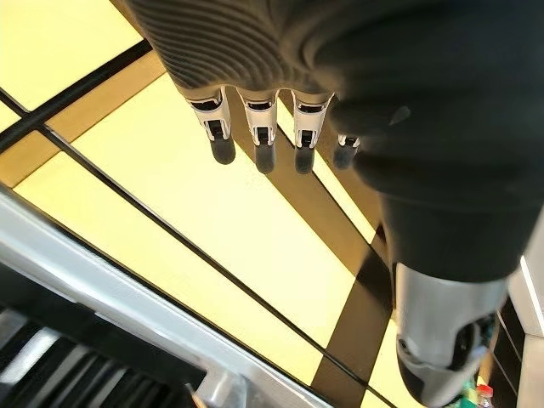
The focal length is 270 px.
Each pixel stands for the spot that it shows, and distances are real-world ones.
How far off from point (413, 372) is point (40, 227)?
29.1 cm

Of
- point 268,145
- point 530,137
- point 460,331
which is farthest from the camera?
point 268,145

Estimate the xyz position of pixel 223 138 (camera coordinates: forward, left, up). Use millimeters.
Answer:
(150, 31, 46)

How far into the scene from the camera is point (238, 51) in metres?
0.069

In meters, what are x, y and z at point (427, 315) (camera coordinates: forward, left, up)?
(0.073, -0.041, -0.026)

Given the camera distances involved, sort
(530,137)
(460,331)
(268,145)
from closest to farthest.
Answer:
(530,137) → (460,331) → (268,145)

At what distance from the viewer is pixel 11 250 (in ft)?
0.707

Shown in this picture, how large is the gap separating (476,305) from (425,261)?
1.7 centimetres

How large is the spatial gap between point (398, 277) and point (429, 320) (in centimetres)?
1.3

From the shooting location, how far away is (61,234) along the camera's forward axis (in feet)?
0.788

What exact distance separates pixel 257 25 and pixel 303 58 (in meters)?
0.012

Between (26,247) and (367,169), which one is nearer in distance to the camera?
(367,169)

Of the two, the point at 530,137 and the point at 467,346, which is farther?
the point at 467,346

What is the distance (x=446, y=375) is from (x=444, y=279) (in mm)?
35

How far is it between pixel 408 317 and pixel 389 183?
0.042 metres

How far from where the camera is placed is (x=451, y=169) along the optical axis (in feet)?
0.179

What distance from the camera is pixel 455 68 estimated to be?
0.046m

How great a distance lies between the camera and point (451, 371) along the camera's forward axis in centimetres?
7.8

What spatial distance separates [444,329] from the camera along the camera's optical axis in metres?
0.073

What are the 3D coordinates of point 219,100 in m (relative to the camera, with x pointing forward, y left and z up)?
(0.118, 0.026, 0.052)

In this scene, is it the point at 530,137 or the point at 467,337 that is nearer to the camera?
the point at 530,137

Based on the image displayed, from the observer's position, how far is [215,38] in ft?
0.219

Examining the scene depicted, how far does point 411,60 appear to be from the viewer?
0.048 metres
